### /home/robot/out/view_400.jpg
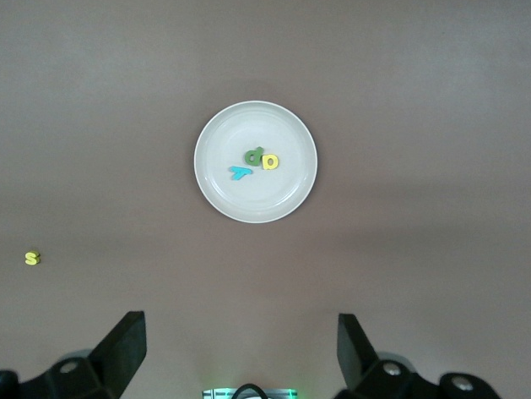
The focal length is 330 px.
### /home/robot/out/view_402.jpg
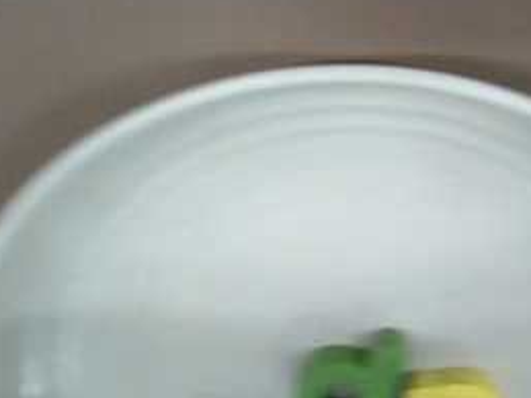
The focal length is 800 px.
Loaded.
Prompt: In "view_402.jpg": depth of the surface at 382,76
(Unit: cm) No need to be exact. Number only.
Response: 16

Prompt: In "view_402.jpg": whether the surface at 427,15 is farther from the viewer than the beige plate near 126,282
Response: No.

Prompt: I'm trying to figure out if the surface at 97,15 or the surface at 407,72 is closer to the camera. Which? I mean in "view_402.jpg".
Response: surface at 407,72

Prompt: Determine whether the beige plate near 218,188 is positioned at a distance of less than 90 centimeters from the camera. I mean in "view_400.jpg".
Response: Yes.

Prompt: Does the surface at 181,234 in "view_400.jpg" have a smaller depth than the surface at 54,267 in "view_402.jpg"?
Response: No.

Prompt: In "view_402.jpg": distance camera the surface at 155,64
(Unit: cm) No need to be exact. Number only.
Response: 19

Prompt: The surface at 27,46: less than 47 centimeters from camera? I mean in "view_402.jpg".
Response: Yes.

